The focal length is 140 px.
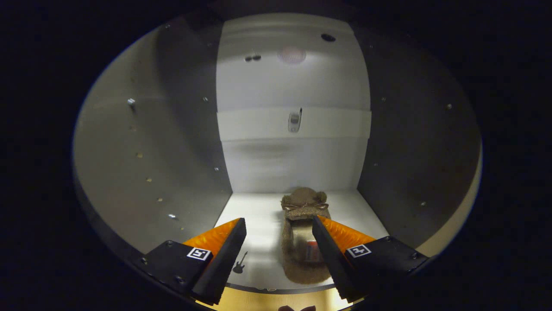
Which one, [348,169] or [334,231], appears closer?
[334,231]

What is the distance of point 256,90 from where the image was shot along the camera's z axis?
0.256 m

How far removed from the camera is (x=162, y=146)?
12.7 cm

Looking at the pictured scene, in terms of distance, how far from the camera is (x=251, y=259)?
16.5 centimetres

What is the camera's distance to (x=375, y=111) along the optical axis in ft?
0.777

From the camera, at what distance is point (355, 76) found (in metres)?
0.227

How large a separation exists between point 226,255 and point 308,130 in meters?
0.281

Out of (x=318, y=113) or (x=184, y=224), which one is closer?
(x=184, y=224)

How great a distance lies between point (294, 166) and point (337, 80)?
245 millimetres

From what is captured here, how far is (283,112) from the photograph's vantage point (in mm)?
275

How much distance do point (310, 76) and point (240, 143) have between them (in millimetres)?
228

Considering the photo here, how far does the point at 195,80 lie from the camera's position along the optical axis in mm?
172

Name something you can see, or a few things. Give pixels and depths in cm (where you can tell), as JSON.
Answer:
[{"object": "metal fitting", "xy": [294, 121], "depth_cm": 28.1}, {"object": "brown fuzzy slipper", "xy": [302, 224]}, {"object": "cabinet floor", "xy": [259, 215], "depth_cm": 27.2}, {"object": "small guitar sticker", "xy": [238, 265]}, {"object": "white shoe cabinet", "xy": [293, 164], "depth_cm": 32.3}]

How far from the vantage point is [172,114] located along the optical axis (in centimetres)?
13.8

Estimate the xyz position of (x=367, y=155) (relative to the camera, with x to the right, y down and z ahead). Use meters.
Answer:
(0.212, -0.015, 0.295)

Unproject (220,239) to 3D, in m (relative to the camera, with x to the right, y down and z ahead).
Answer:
(-0.048, 0.074, 0.091)

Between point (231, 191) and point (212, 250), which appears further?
point (231, 191)

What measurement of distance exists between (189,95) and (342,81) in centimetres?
29.6
